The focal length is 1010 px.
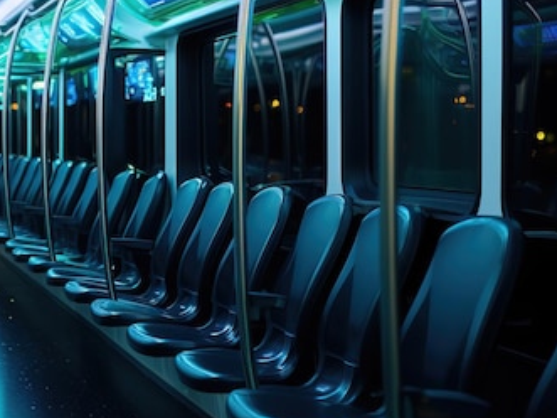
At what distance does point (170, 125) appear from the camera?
6718 millimetres

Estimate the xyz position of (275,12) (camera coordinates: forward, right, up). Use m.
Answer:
(5.65, -0.02, 1.10)

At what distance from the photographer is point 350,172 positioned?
4723 mm

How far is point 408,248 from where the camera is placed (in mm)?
3225

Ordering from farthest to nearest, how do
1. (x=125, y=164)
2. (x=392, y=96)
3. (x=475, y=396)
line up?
(x=125, y=164) → (x=475, y=396) → (x=392, y=96)

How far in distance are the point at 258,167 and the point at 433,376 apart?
5.33 m

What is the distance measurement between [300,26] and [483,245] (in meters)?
5.66

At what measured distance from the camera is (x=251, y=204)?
14.5 ft

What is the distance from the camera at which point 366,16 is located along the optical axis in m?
4.71

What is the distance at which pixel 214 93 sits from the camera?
667 cm

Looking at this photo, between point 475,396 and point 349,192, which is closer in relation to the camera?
point 475,396

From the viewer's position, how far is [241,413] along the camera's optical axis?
305 cm

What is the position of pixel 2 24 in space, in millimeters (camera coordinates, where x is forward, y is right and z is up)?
(8775, -2443, 1632)

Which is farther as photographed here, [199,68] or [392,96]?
[199,68]

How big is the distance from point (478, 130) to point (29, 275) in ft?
19.2

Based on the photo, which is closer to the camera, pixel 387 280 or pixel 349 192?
pixel 387 280

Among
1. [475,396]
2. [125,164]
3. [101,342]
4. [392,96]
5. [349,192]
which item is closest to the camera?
[392,96]

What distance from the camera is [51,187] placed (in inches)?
344

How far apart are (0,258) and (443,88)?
6.74 meters

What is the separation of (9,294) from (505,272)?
607 centimetres

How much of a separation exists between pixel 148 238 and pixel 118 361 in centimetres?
75

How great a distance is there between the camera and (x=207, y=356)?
385cm

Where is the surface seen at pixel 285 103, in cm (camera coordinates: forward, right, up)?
(792, 5, 83)
